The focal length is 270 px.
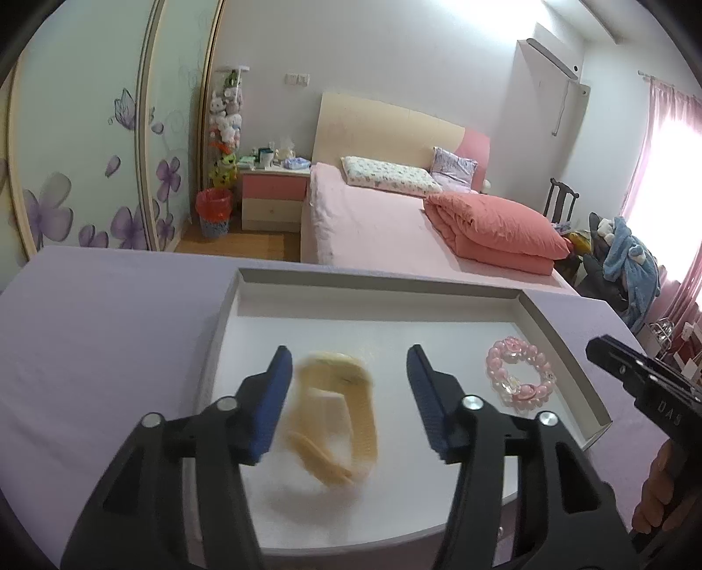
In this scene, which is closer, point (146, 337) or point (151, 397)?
point (151, 397)

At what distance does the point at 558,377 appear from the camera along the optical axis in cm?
21.6

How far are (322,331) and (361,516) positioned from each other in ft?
0.501

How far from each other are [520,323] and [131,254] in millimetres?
499

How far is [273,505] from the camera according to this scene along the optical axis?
4.35 inches

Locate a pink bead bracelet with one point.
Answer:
(520, 373)

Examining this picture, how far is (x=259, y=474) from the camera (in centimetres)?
12.4

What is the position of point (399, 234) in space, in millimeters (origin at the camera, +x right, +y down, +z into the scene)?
(218, -232, 1179)

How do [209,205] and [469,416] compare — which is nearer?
[469,416]

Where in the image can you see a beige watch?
(336, 421)

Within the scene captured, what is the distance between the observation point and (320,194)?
1405 millimetres

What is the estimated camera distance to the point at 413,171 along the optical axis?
182.4 cm

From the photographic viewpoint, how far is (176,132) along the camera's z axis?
3.962ft

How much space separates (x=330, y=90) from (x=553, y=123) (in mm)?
2316

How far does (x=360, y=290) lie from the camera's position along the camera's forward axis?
0.837 feet

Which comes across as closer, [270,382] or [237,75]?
[270,382]

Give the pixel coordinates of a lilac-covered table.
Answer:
[97,333]

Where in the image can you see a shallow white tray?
(438, 350)

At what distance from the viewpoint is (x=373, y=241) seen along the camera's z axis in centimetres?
107.5

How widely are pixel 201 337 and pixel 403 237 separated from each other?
1.060m

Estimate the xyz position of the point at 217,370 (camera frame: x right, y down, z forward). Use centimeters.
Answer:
(-8.8, 5.6, 15.7)
